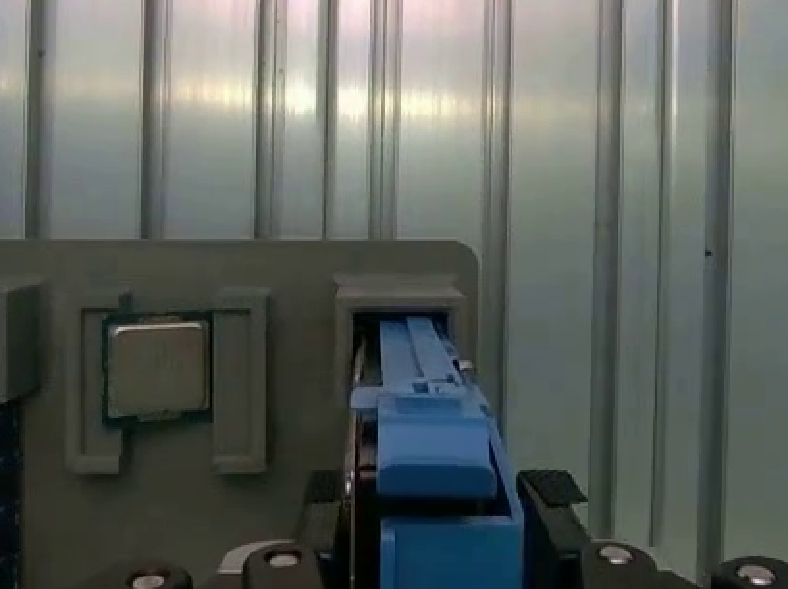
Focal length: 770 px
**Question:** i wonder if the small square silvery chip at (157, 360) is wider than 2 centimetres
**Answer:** yes

